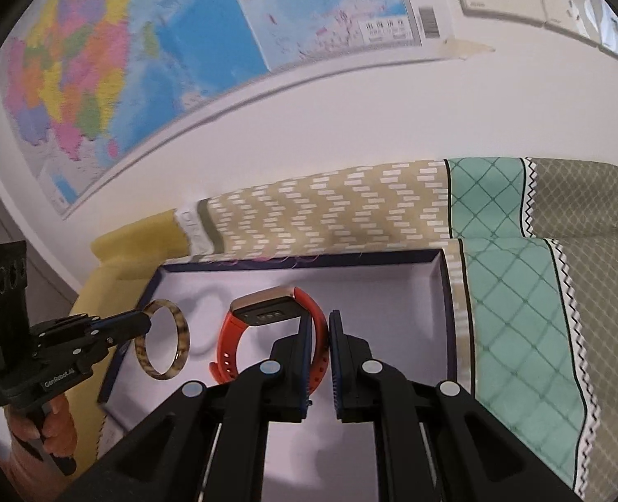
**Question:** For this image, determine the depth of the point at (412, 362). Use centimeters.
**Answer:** 14.0 centimeters.

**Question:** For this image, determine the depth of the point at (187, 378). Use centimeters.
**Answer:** 18.4 centimeters.

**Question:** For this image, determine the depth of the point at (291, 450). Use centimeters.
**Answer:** 12.4 centimeters.

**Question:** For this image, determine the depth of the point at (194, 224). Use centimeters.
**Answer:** 32.4 centimeters.

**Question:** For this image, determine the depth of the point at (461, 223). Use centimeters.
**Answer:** 22.0 centimeters.

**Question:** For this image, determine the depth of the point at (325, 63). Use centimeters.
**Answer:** 17.2 centimeters.

